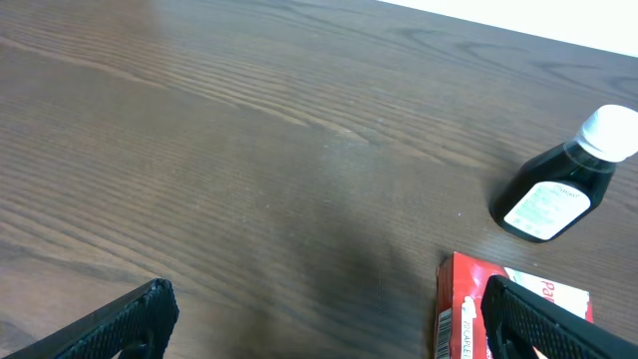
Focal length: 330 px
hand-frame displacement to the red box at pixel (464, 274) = right by 0.091 m; down by 0.072 m; forward by 0.087 m
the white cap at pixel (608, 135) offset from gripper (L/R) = right by 0.169 m
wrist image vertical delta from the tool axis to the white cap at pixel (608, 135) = up by 0.013 m
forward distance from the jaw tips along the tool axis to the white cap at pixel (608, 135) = 0.110 m
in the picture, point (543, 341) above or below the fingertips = below
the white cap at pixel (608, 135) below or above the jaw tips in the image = above
